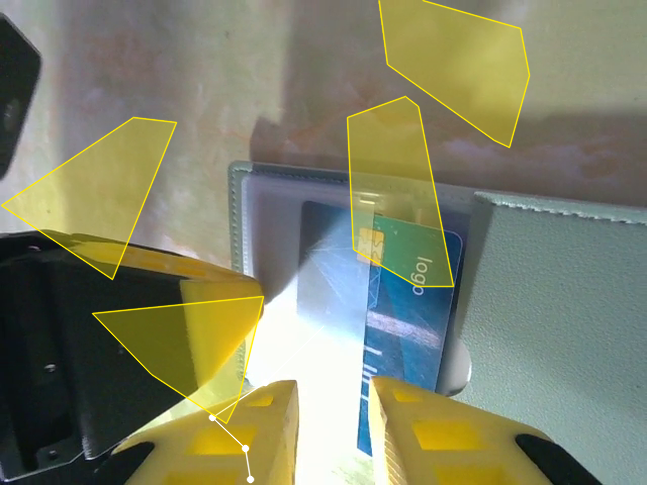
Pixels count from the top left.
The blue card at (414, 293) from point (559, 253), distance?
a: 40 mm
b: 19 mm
a
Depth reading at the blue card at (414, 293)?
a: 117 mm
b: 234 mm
a
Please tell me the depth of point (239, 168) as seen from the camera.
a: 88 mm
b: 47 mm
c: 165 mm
c
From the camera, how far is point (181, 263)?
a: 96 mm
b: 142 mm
b
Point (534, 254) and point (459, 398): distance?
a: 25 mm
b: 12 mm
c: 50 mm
c
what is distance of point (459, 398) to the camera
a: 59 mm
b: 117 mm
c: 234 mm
b
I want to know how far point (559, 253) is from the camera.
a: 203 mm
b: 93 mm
b
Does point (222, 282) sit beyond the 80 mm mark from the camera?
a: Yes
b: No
a
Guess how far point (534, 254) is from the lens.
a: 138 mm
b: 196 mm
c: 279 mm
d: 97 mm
d
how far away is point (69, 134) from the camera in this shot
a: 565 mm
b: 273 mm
b
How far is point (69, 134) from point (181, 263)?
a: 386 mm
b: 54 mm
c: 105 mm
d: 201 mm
d
